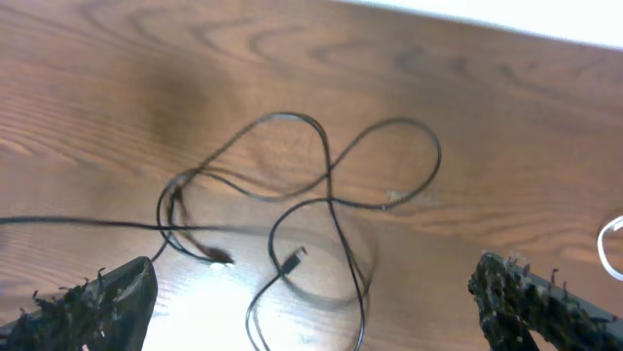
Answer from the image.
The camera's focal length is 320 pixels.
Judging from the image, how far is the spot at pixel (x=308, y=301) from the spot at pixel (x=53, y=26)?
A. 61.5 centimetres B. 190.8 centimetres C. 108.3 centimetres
A
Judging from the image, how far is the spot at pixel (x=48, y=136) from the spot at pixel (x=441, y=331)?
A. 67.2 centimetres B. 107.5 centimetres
A
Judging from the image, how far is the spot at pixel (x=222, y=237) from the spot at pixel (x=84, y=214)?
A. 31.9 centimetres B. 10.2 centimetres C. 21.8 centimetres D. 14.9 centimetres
C
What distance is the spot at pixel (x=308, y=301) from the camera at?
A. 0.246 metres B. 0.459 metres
B
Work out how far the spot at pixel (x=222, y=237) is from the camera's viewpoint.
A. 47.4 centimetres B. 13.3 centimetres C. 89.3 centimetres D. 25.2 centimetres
A
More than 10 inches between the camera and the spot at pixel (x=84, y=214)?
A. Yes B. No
A
